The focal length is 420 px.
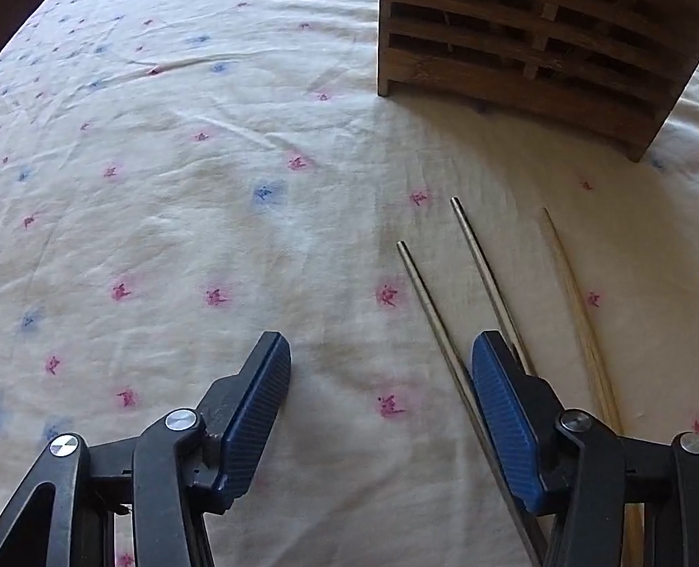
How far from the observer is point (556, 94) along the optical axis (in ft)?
0.509

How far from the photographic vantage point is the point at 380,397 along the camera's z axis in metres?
0.119

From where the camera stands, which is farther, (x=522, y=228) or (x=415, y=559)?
(x=522, y=228)

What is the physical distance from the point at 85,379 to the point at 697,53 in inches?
10.25

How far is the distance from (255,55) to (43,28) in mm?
245

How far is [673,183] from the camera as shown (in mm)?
160

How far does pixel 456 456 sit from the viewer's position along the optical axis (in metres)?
0.111

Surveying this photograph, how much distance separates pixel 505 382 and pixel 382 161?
103mm

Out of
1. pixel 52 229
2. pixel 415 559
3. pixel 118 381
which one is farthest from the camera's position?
pixel 52 229

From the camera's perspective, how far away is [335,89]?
0.184 m

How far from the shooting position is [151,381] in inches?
4.71

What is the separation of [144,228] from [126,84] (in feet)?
0.353

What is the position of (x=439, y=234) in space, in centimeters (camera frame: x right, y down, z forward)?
(3.2, -1.7, 14.6)

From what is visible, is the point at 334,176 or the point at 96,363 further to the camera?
the point at 334,176

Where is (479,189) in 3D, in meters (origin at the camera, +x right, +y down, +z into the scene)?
(0.050, -0.036, 0.156)

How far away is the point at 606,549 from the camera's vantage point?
4.5 cm

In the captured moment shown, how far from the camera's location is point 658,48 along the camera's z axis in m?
0.117
